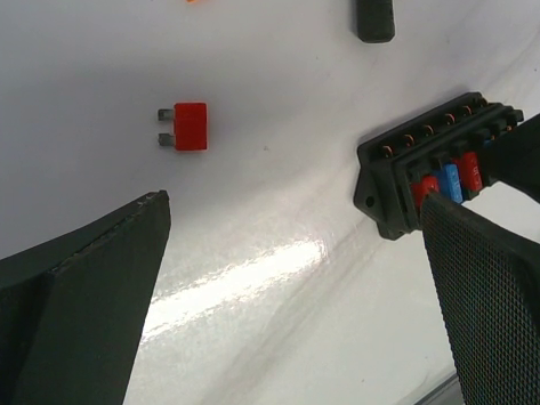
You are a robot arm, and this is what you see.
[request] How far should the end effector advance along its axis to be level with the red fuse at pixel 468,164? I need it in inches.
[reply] 1.9 in.
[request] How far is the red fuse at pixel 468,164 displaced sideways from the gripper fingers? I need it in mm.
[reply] Right by 91 mm.
